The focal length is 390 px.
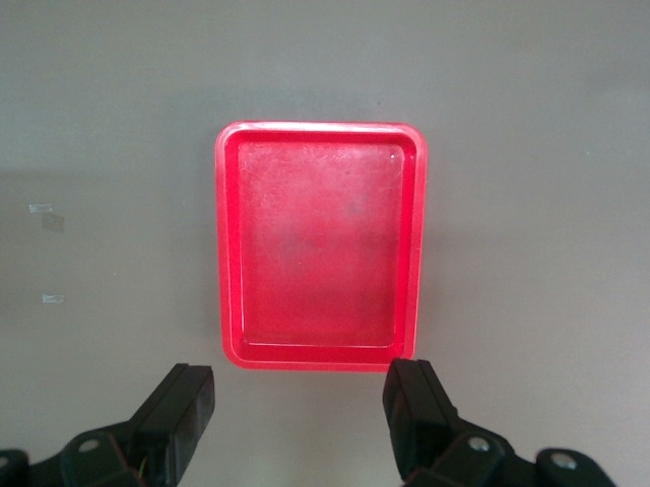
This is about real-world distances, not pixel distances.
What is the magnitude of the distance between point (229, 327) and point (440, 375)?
314 mm

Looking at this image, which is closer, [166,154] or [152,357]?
[166,154]

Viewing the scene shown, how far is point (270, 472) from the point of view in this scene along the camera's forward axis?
0.613 meters

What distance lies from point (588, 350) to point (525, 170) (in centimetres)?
28.1

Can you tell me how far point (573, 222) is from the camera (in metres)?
0.527

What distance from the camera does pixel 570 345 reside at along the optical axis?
0.562 m

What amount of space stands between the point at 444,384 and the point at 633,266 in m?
0.308

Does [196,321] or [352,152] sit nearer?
[352,152]

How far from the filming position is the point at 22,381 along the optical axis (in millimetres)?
592

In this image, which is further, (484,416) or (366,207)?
(484,416)

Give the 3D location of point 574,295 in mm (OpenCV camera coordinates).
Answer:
(346, 71, 547)

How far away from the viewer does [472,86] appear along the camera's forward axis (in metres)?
0.496

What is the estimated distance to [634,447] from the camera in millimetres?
593

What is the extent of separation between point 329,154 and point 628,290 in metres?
0.457

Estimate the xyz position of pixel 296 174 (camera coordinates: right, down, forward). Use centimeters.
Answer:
(-4.2, -9.4, 51.9)

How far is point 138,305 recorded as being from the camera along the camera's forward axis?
564 mm

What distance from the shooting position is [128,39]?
0.493 m
